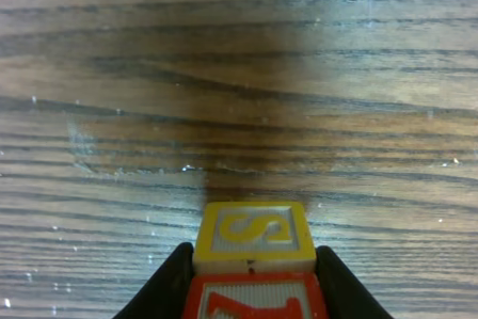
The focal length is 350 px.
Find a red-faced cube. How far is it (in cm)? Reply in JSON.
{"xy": [234, 301], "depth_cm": 7.4}
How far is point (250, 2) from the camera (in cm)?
9.4
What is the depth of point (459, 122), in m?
0.106
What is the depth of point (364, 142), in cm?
10.6
